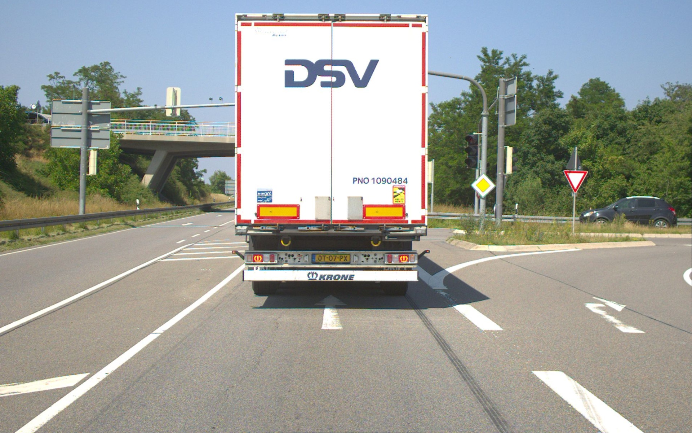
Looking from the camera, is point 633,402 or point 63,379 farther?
point 63,379

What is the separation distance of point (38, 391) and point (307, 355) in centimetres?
287

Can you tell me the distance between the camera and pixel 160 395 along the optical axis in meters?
9.07

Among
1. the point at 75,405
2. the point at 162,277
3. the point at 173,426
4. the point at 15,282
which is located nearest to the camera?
the point at 173,426

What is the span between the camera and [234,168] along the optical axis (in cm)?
1650

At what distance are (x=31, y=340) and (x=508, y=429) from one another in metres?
6.15

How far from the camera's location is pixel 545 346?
1232 cm

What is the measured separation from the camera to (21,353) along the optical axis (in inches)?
450

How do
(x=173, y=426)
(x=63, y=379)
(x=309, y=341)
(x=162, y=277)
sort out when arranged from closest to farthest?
(x=173, y=426) → (x=63, y=379) → (x=309, y=341) → (x=162, y=277)

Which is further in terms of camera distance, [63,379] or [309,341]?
[309,341]

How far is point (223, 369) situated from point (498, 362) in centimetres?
251

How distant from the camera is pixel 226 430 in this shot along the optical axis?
782 cm

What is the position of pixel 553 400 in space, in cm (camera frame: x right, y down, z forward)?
(156, 138, 915)

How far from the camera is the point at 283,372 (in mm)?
10332

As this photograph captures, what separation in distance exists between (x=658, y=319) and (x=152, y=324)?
624 cm

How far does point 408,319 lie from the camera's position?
15.2 metres

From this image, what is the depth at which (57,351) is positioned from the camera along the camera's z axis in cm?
1155

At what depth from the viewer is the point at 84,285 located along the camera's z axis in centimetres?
1972

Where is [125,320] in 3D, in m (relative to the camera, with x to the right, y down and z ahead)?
(-2.57, 1.27, 14.58)

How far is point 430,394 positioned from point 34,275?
1419cm

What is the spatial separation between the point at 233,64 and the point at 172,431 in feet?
29.4

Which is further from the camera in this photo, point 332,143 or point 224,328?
point 332,143

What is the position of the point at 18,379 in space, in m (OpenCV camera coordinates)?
(-2.59, 1.33, 9.86)
